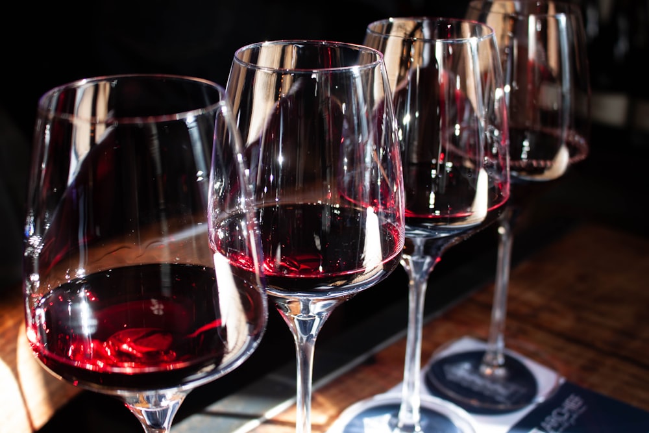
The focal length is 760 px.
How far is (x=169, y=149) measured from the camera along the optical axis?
1.03 feet

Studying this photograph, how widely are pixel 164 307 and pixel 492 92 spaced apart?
260mm

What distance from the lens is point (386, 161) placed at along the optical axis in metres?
0.41

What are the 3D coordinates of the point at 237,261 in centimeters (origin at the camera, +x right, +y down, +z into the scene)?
(-4, 2, 35)

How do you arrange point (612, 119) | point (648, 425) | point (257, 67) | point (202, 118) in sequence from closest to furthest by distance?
point (202, 118)
point (257, 67)
point (648, 425)
point (612, 119)

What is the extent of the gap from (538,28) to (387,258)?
0.28 m

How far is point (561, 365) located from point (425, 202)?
0.25 meters

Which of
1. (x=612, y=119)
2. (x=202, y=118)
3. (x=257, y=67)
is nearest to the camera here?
(x=202, y=118)

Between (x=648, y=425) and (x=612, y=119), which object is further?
(x=612, y=119)

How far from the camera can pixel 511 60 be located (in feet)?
1.90

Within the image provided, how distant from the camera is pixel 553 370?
2.11 ft

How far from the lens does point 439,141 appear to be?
48 cm

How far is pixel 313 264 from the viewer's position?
0.40m

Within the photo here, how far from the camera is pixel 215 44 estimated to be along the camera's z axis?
1879mm

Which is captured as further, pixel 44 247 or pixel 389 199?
pixel 389 199

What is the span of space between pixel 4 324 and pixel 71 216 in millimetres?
293

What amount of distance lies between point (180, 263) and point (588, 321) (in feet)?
1.58

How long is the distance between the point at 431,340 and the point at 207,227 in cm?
38

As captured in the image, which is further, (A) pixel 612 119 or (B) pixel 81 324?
(A) pixel 612 119

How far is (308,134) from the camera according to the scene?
1.26 feet

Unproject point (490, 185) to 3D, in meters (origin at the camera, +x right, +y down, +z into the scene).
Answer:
(0.11, -0.02, 0.49)

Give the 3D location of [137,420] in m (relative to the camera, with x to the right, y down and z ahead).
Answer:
(-0.15, 0.17, 0.62)

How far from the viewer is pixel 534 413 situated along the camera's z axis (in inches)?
23.0
